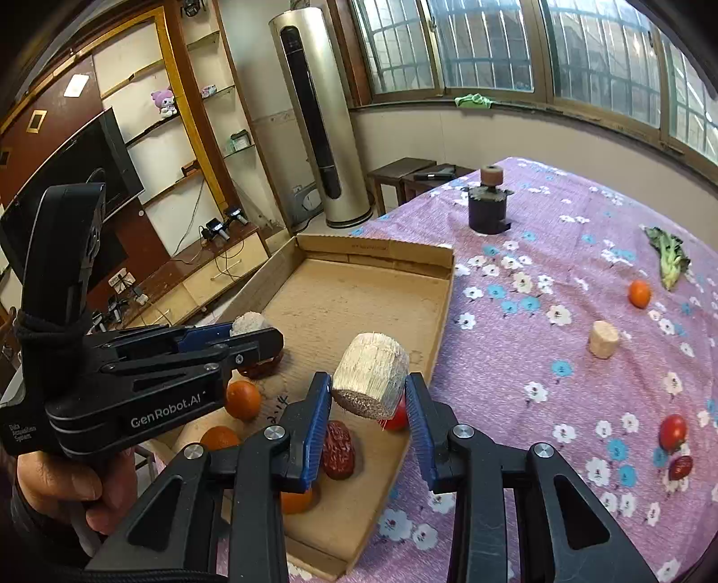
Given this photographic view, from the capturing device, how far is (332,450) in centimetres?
16.5

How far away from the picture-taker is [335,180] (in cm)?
180.1

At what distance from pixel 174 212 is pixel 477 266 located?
2027 millimetres

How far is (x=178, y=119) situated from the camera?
1188 millimetres

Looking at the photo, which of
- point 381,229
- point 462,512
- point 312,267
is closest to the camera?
point 462,512

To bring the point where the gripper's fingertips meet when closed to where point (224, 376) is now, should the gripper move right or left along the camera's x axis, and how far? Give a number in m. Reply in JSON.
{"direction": "left", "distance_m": 0.067}

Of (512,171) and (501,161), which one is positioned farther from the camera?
(501,161)

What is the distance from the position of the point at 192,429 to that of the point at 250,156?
6.416 ft

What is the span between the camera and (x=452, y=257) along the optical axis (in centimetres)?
27.9

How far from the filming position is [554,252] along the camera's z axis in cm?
29.9

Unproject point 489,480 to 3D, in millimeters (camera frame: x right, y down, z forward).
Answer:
(30, 42, 53)

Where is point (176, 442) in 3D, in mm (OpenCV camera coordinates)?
(-183, 129, 197)

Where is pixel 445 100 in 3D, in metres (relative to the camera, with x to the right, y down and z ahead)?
(0.431, -1.130, 1.140)

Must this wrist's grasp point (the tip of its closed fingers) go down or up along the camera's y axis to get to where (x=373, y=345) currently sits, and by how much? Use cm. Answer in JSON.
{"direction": "up", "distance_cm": 2.0}

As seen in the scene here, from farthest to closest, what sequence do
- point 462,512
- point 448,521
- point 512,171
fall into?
point 512,171 → point 448,521 → point 462,512

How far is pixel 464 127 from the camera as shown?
1.18 metres

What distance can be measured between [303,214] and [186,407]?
91.43 inches

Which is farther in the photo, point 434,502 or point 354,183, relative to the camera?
point 354,183

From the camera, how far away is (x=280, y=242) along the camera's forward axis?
6.656ft

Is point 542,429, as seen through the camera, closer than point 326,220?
Yes

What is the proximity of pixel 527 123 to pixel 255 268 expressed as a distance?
5.826 ft

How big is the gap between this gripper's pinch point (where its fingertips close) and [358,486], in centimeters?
9.7

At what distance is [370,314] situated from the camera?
27.9 cm

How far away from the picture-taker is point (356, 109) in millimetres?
1656

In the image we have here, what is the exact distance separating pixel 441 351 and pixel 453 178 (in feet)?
4.12

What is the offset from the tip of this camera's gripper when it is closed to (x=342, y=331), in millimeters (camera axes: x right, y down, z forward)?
(-24, -15, 138)

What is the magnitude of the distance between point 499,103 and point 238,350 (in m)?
1.47
